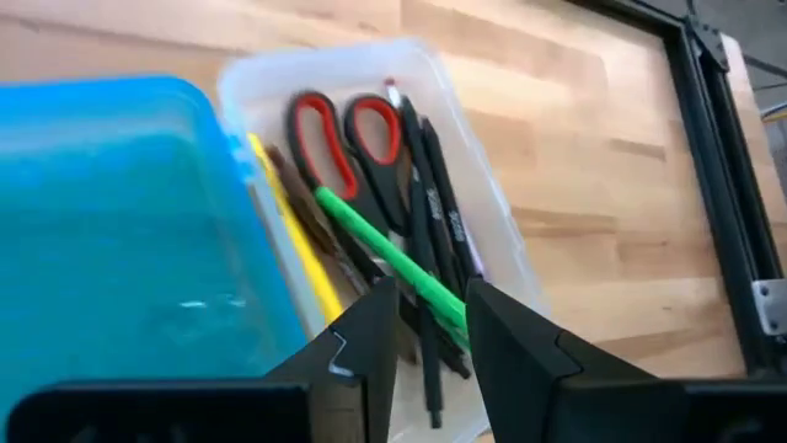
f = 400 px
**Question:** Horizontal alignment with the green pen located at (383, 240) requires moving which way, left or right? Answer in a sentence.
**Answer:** To line up with the green pen located at (383, 240), the gripper must shift left.

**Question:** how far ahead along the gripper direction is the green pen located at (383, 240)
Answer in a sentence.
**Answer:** Looking down the gripper's axis, the fingertips are behind the green pen located at (383, 240) by 99 mm.

